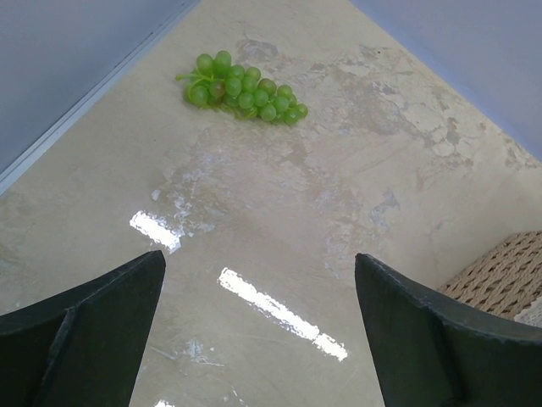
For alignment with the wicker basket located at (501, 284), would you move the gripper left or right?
right
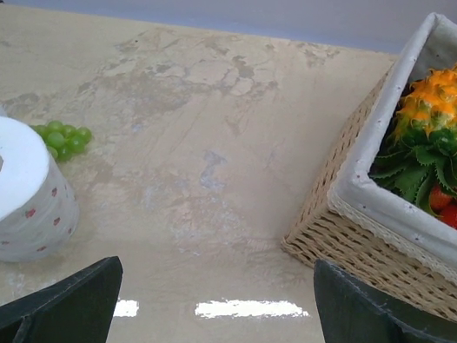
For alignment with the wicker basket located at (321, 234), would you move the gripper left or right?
right
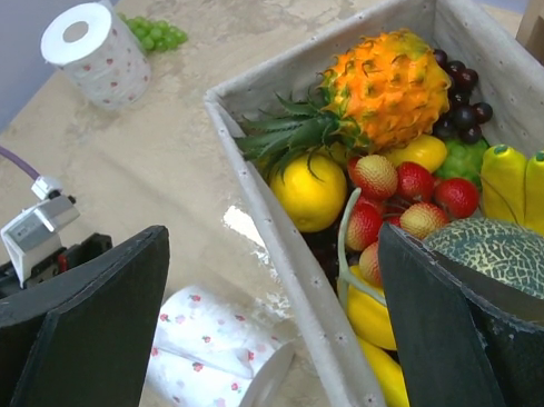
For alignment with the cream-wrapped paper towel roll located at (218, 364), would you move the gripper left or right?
left
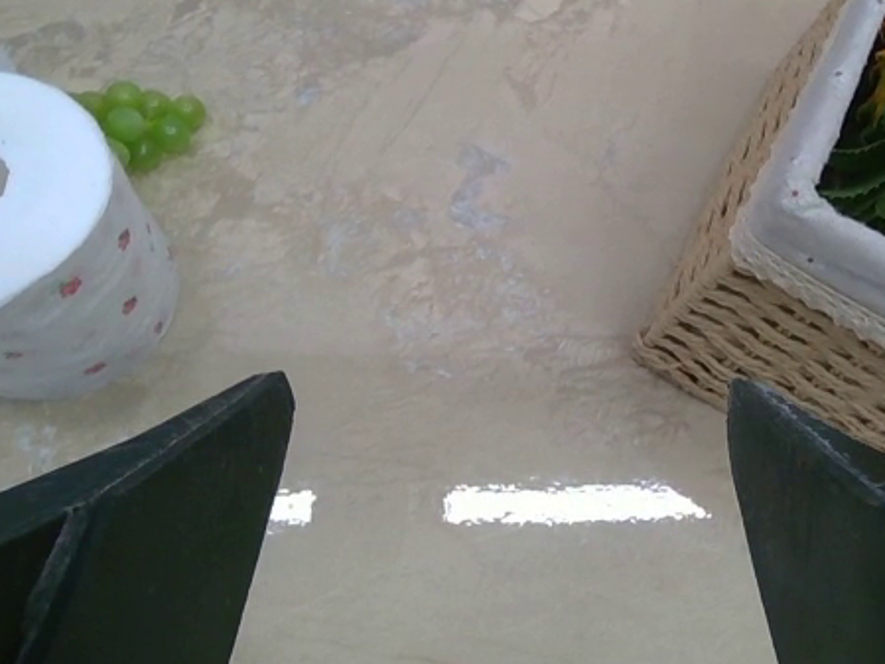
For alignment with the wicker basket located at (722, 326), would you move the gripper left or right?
right
